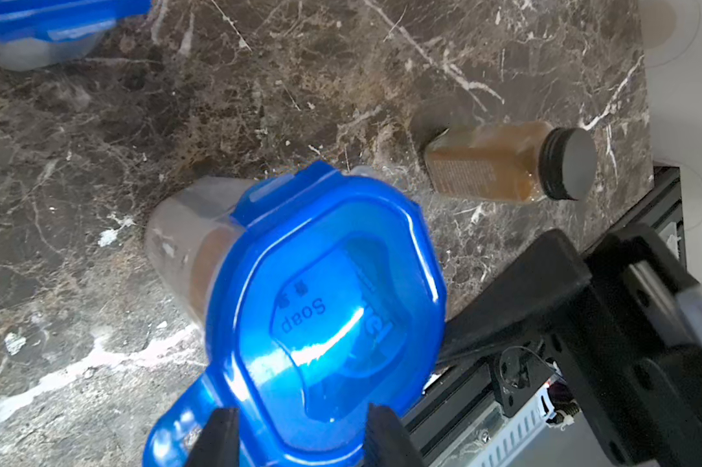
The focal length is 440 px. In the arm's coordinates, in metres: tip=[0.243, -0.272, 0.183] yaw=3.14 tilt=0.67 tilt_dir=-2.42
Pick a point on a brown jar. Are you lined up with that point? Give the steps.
Brown jar: pixel (503, 162)
Where the gripper would land if lowered straight down: (252, 381)
Error right in the picture ≈ 0.215 m
Error up in the picture ≈ 0.054 m
Picture right, in the arm's axes = (cos(yaw), sin(yaw)) = (cos(3.14), sin(3.14)) = (-1.000, 0.002)
Picture up, in the arm's axes = (-sin(yaw), cos(yaw)) = (-0.002, -1.000)
Move = error right × picture right + error up × picture up = 0.215 × (-1.000, 0.002) + 0.054 × (-0.002, -1.000) = (-0.215, -0.054) m
Target = tip + move = (0.243, -0.272) + (-0.215, -0.054) = (0.028, -0.326) m
Length of the move = √((-0.215)² + (-0.054)²) = 0.222 m
Lined up (within 0.02 m)? 0.222 ≥ 0.02, so no
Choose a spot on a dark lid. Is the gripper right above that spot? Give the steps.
Dark lid: pixel (568, 151)
Where the gripper would land if lowered straight down: (252, 381)
Error right in the picture ≈ 0.224 m
Error up in the picture ≈ 0.060 m
Picture right, in the arm's axes = (cos(yaw), sin(yaw)) = (cos(3.14), sin(3.14)) = (-1.000, 0.002)
Picture up, in the arm's axes = (-sin(yaw), cos(yaw)) = (-0.002, -1.000)
Move = error right × picture right + error up × picture up = 0.224 × (-1.000, 0.002) + 0.060 × (-0.002, -1.000) = (-0.224, -0.060) m
Target = tip + move = (0.243, -0.272) + (-0.224, -0.060) = (0.019, -0.332) m
Length of the move = √((-0.224)² + (-0.060)²) = 0.232 m
Lined up (within 0.02 m)? 0.232 ≥ 0.02, so no
